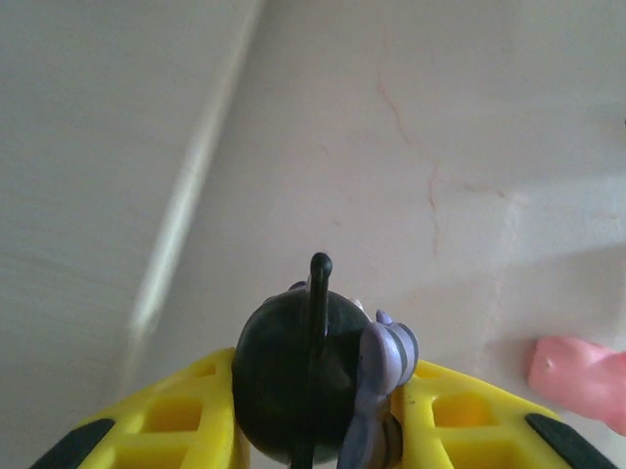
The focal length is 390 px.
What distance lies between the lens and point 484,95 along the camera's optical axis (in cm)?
18.8

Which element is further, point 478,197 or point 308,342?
point 478,197

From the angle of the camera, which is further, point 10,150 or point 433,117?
point 433,117

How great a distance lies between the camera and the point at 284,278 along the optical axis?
17.2 centimetres

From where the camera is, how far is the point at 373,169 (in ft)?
0.590

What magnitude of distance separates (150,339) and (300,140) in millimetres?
111

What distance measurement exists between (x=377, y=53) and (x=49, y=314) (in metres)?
0.171

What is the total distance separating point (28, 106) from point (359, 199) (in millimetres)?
125

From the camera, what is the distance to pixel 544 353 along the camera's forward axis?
0.164m

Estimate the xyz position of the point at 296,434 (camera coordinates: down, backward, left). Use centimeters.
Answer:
(3.5, -6.6, 0.3)

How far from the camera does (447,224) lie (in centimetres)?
18.0

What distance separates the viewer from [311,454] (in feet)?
0.217

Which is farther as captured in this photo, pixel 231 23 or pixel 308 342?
pixel 231 23

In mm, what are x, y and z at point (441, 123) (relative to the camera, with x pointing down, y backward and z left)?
(-53, -185, -62)

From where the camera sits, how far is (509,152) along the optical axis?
0.185 metres

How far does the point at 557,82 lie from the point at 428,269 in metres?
0.116

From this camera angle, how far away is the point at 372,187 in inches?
7.05
